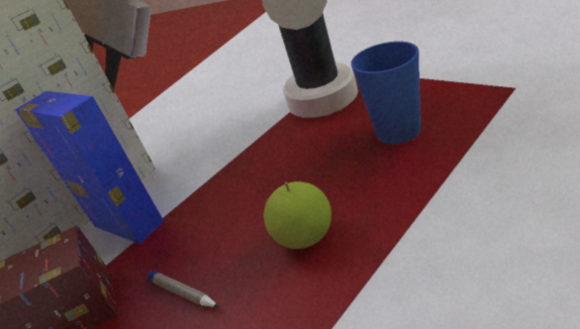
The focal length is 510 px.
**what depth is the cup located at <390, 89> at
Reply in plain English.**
52.6 cm or so.

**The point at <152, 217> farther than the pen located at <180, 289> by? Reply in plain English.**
About 9.9 cm further away.

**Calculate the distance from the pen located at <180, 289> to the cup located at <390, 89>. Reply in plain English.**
Somewhere around 28.8 cm.

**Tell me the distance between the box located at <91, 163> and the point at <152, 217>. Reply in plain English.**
Just about 9.9 cm.

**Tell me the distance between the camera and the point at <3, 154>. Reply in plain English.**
54.1 cm or so.

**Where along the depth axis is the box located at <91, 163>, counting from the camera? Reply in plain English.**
50.1 cm.

